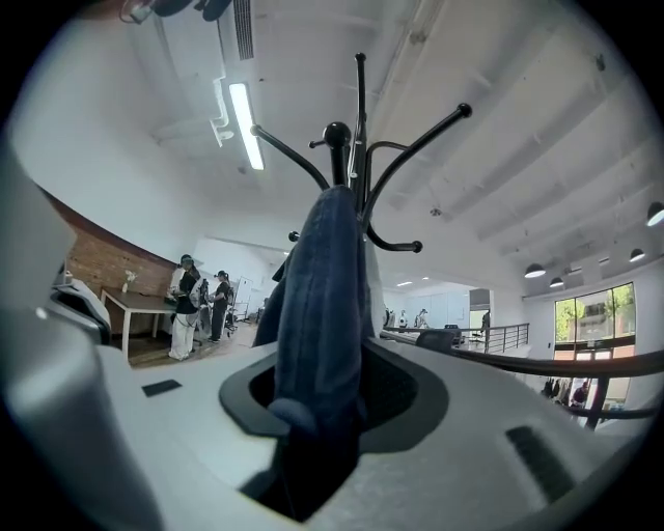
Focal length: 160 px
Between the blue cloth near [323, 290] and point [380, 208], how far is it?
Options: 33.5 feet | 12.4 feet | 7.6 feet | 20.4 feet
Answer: 12.4 feet
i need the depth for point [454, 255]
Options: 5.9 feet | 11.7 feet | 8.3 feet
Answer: 11.7 feet
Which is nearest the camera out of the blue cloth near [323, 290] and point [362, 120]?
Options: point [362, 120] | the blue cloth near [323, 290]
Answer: the blue cloth near [323, 290]
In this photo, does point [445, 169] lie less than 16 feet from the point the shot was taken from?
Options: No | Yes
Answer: Yes
